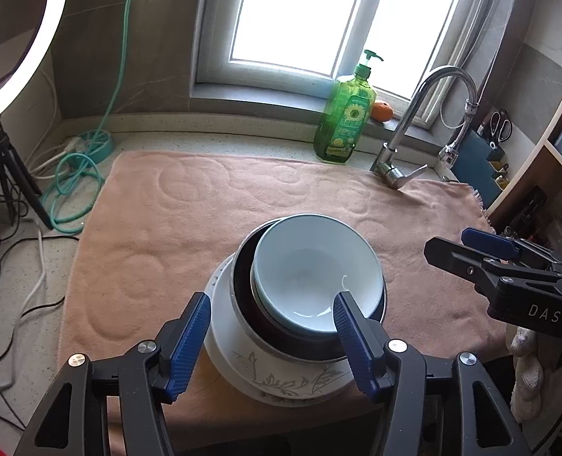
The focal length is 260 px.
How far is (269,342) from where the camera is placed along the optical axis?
0.182m

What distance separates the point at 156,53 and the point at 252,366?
58.3 cm

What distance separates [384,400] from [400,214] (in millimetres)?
475

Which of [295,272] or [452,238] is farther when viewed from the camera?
[452,238]

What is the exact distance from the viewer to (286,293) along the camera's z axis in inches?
7.85

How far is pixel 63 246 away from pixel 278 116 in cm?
53.5

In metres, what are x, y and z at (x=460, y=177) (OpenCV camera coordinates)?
(0.590, -0.167, 0.669)

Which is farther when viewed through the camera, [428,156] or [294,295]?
[428,156]

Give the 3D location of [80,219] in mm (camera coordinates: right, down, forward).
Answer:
(-341, -15, 335)

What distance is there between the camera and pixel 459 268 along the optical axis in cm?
12.7

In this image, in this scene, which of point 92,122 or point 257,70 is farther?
point 257,70

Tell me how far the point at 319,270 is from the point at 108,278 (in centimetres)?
25.6

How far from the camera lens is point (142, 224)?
0.324m

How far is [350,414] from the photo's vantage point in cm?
24.9

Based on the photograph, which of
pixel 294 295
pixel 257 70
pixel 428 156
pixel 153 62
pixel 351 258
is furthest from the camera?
pixel 428 156

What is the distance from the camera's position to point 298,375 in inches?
8.86

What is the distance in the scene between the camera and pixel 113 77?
1.323ft

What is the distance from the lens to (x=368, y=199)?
480 mm

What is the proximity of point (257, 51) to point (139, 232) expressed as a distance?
562mm

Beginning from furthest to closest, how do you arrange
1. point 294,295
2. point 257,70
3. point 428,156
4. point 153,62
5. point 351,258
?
point 428,156
point 257,70
point 153,62
point 351,258
point 294,295

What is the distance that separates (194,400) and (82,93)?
66.2cm

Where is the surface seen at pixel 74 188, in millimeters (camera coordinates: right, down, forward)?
(-401, -80, 370)

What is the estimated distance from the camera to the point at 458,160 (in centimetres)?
67.8
